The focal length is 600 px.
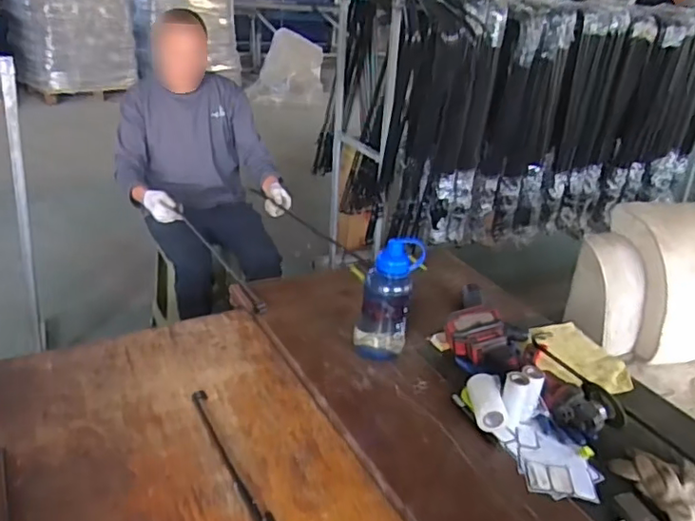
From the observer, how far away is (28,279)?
212.1 centimetres

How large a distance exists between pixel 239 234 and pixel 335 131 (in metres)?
0.708

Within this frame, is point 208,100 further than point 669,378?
Yes

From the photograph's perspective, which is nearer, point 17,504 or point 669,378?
point 17,504

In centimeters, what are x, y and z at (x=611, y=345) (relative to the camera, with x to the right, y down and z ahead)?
(82.0, 26.4, 184.7)

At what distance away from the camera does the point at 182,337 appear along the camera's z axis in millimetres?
1308

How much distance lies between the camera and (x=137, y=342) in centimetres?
127.5

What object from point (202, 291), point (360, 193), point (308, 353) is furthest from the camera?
point (360, 193)

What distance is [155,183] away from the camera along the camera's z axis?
7.754 feet

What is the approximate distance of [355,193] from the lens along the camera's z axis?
283.3 cm

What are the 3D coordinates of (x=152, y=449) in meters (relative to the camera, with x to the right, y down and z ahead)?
(-0.330, 0.319, 1.007)

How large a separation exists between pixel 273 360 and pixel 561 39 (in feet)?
6.283

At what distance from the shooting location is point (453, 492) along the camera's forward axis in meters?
0.979

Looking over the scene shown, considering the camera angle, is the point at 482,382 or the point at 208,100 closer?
the point at 482,382

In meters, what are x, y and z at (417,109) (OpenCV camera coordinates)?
(0.269, -0.577, 2.278)

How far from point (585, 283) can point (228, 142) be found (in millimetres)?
1480

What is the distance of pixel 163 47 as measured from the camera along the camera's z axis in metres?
2.197

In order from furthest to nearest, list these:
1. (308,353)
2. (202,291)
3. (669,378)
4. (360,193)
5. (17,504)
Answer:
(360,193) > (202,291) > (669,378) > (308,353) > (17,504)

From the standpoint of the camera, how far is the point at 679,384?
1807 mm

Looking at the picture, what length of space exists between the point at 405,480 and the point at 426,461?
0.192ft

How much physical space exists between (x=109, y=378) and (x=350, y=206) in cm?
184.6

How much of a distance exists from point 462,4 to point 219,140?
1.081 meters

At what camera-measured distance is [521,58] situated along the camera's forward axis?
232.8 cm
